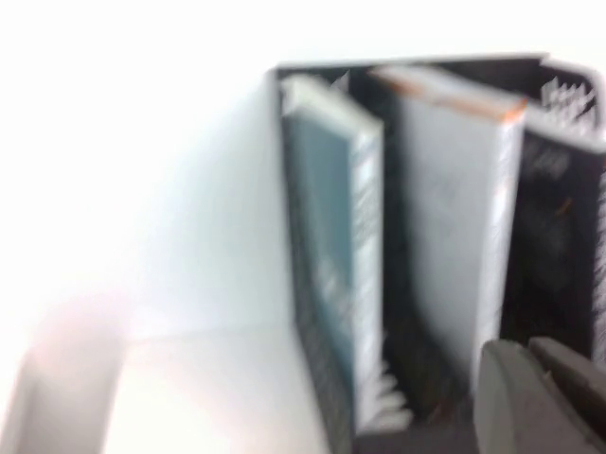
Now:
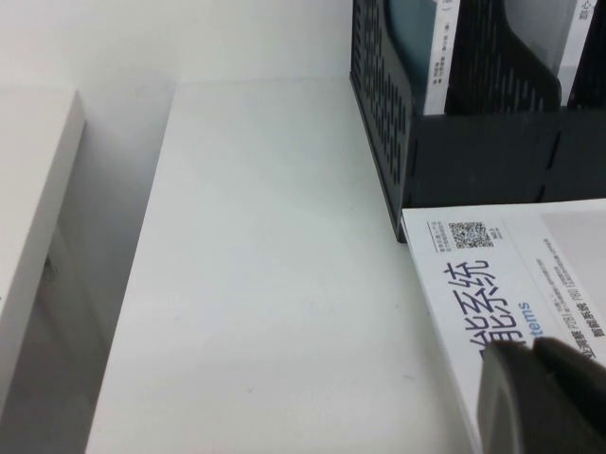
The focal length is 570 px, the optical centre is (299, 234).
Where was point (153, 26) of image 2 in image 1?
[107, 293]
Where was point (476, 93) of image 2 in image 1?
[407, 361]
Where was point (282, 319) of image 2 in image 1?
out of view
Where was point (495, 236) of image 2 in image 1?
out of view
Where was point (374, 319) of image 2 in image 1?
out of view
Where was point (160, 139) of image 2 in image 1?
[108, 392]
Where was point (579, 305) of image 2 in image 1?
out of view
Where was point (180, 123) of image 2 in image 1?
[127, 389]
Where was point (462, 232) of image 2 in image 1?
out of view
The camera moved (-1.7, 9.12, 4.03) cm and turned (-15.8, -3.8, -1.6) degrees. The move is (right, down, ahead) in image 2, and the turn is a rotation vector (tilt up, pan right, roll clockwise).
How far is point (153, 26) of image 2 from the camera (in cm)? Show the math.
Same point in image 1: (107, 293)
Lens distortion: small
With the camera's turn undone = (107, 293) rotated by (15.8, 3.8, 1.6) degrees = (147, 130)
Shift in y = 130 - 26 = 104 px
Pixels from centre = 130 - 234 = -104 px
Depth = (focal length * move down - pixels from centre * move ahead) / shift = (570 * 9.12 - (-104) * 4.03) / 104 = (5198.4 - (-419.12)) / 104 = 5617.52 / 104 = 54.0 cm
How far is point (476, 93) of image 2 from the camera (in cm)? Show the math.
Same point in image 1: (407, 361)
Lens distortion: small
With the camera's turn undone = (407, 361) rotated by (15.8, 3.8, 1.6) degrees = (443, 206)
Shift in y = 206 - 93 = 113 px
Pixels from centre = 206 - 234 = -28 px
Depth = (focal length * move down - pixels from centre * move ahead) / shift = (570 * 9.12 - (-28) * 4.03) / 113 = (5198.4 - (-112.84)) / 113 = 5311.24 / 113 = 47.0 cm
